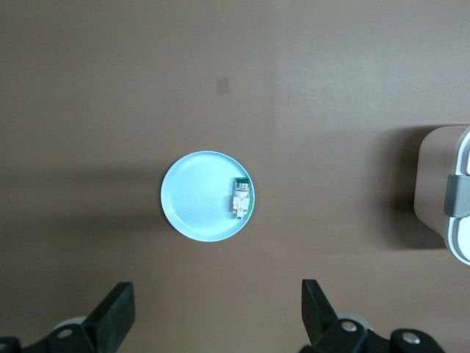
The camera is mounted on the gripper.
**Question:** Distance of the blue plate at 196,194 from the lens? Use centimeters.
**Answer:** 57.5 cm

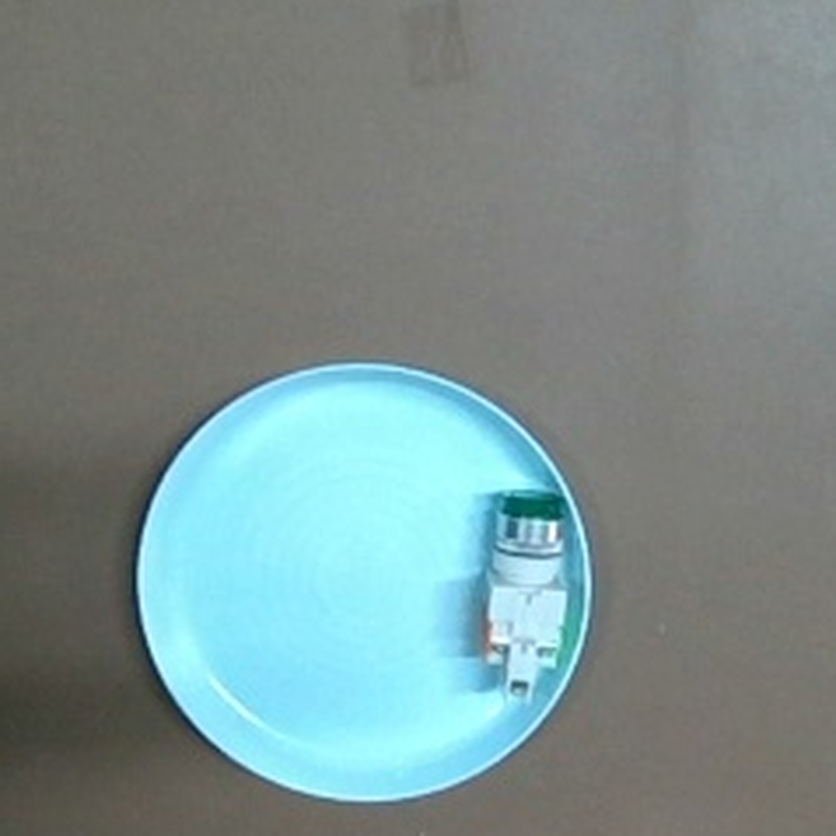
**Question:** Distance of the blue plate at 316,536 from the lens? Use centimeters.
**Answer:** 56.4 cm

